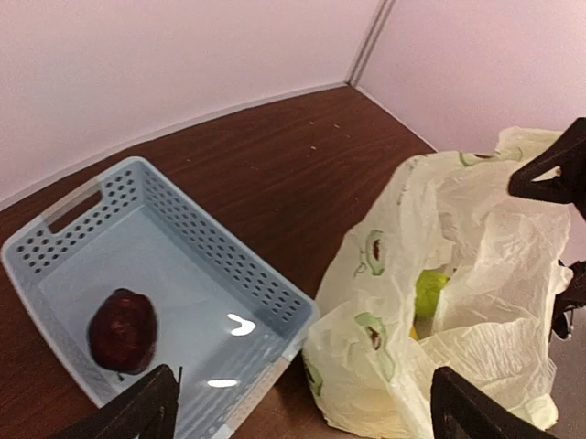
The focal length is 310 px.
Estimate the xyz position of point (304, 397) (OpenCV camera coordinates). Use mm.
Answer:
(4, 191, 314)

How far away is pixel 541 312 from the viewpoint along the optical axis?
9.82 inches

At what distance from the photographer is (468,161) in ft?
0.762

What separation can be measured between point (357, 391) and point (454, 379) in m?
0.194

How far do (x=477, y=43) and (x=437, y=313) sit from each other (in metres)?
0.632

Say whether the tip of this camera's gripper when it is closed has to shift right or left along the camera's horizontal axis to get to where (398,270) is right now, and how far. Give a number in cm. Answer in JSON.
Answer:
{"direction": "right", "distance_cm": 6.6}

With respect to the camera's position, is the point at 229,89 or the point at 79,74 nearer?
the point at 79,74

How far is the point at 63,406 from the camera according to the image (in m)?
0.223

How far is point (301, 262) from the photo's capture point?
420mm

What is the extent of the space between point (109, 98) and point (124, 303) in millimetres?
328

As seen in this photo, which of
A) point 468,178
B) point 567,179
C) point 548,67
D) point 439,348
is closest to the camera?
point 567,179

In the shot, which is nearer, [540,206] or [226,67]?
[540,206]

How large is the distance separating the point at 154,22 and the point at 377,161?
48.7 centimetres

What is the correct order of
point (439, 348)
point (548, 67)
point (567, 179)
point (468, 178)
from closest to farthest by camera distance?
point (567, 179), point (468, 178), point (439, 348), point (548, 67)

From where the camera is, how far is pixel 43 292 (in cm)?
27.9

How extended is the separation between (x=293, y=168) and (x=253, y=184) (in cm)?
8.5

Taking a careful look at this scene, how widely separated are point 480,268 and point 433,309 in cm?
9.2

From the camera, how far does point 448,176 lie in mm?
240

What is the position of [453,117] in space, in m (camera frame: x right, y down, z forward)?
(0.395, -0.288, 0.694)

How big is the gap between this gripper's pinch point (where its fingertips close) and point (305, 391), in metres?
0.261

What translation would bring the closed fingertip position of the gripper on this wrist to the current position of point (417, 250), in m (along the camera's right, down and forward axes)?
(0.081, -0.038, 0.112)

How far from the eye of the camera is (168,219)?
0.373 meters

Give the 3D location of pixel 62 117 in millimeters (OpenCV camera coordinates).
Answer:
(-351, -164, 340)

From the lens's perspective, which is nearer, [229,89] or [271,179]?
[271,179]

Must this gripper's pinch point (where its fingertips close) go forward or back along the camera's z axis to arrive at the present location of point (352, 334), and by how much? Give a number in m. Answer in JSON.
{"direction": "forward", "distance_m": 0.140}

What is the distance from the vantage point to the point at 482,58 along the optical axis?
0.564m

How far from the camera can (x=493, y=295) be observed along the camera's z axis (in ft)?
1.016
